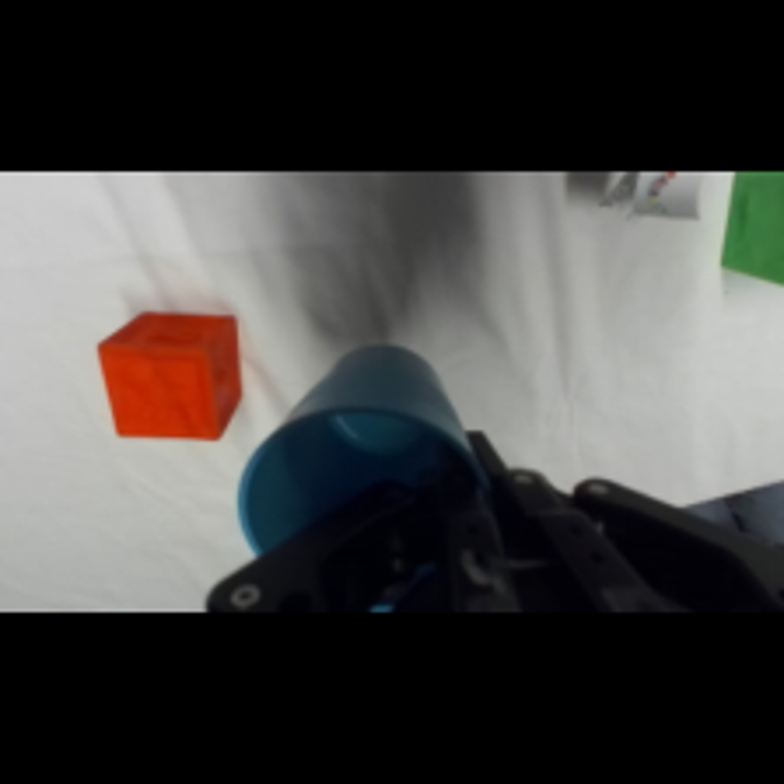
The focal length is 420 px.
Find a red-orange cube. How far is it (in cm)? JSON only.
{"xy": [169, 376], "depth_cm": 22.2}
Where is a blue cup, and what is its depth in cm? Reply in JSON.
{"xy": [351, 460], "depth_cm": 18.9}
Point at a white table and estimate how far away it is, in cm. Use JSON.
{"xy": [526, 316], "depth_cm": 26.7}
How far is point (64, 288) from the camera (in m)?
0.248
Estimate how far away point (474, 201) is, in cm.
23.6
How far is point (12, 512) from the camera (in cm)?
31.6
